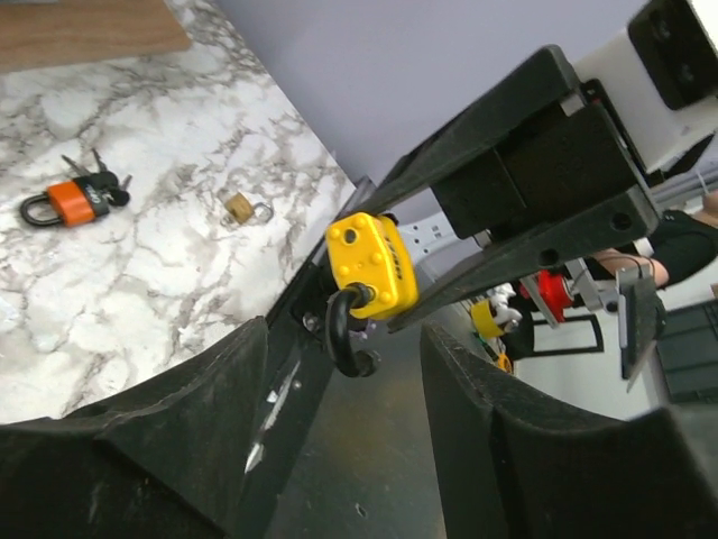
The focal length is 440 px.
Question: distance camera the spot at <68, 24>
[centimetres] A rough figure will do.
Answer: 51 centimetres

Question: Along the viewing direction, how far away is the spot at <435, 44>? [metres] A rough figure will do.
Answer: 0.73 metres

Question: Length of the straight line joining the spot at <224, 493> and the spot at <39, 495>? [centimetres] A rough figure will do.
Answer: 6 centimetres

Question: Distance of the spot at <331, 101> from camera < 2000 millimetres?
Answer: Yes

